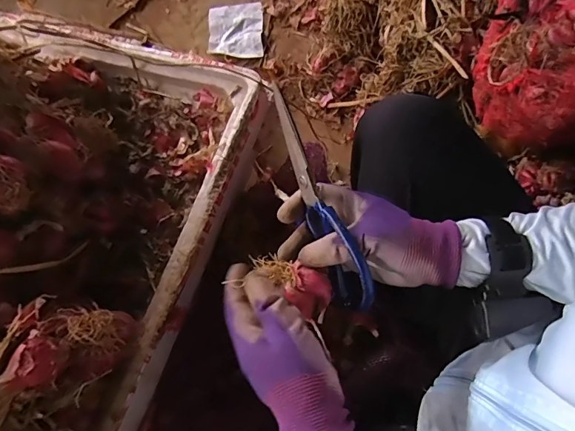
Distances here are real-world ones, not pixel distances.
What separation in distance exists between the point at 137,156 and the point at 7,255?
0.586ft

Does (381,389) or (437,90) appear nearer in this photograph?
(381,389)

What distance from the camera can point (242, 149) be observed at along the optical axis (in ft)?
1.54

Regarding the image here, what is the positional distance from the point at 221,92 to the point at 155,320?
0.887ft

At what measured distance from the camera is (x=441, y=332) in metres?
0.48

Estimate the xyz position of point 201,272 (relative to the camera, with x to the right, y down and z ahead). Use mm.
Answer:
(-88, 59, 439)

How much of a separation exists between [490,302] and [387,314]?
0.18m

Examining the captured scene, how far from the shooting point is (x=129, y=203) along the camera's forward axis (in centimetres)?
47.8

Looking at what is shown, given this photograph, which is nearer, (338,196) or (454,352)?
(338,196)

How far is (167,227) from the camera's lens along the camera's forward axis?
469 mm

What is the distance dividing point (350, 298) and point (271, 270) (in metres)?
0.08

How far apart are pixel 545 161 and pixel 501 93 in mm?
206

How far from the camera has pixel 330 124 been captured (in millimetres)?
893

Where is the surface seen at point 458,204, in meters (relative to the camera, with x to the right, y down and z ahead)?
(0.160, -0.011, 0.372)

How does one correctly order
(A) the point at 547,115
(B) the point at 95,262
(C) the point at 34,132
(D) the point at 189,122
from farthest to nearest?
(A) the point at 547,115 > (D) the point at 189,122 > (B) the point at 95,262 > (C) the point at 34,132

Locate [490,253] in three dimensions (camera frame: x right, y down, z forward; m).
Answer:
(0.167, 0.031, 0.325)

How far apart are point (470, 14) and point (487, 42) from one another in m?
0.10

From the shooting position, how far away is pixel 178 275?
42.2 centimetres

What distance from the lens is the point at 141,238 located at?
0.47m

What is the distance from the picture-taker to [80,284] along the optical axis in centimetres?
43.1

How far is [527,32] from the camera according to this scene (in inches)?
21.46

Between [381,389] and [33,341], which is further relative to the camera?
[381,389]

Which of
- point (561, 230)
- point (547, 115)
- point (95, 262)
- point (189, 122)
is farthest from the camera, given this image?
point (547, 115)
